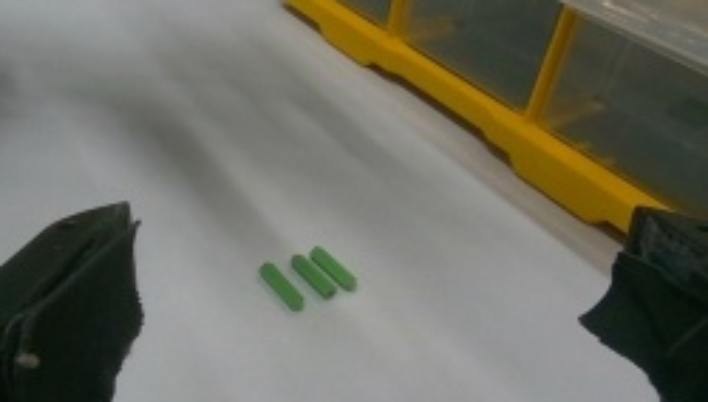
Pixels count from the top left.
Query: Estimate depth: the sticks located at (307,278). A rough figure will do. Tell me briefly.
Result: That's 26 cm.
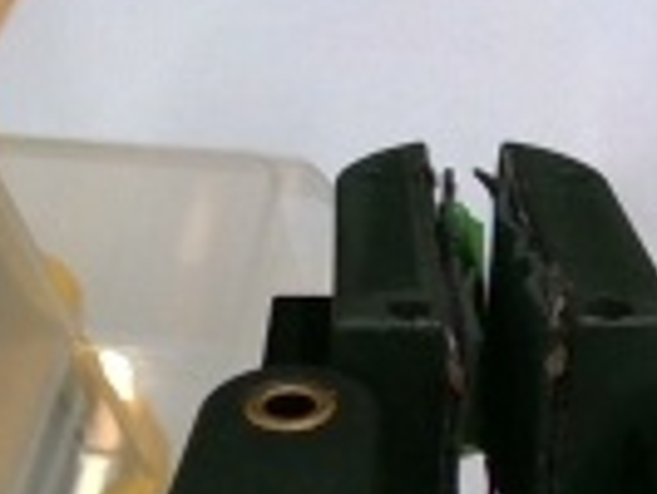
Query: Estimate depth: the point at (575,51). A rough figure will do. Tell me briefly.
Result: That's 49 cm.
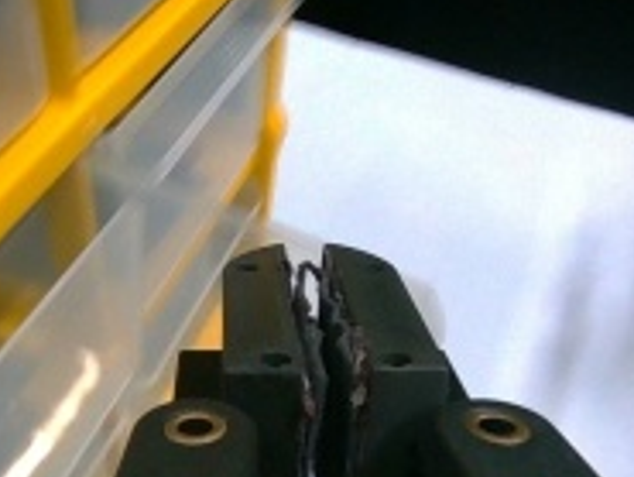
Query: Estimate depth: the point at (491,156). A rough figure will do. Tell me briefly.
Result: That's 53 cm.
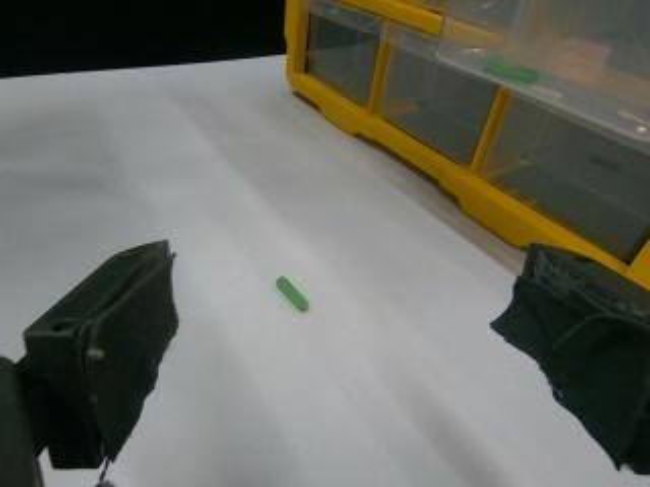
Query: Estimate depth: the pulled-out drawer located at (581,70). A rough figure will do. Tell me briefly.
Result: That's 19 cm.
